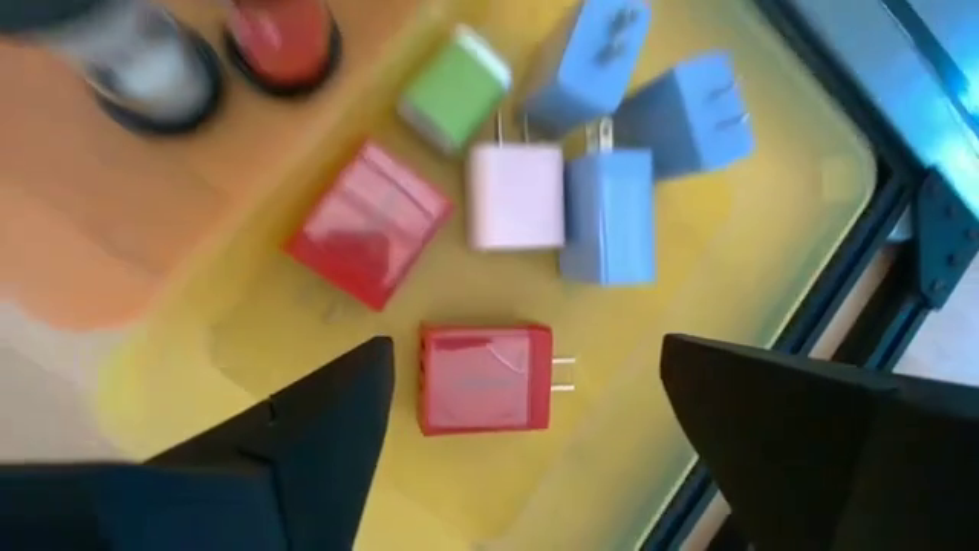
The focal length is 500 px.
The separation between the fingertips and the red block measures ten centimetres.
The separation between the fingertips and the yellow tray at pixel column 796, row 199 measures twenty-five centimetres.
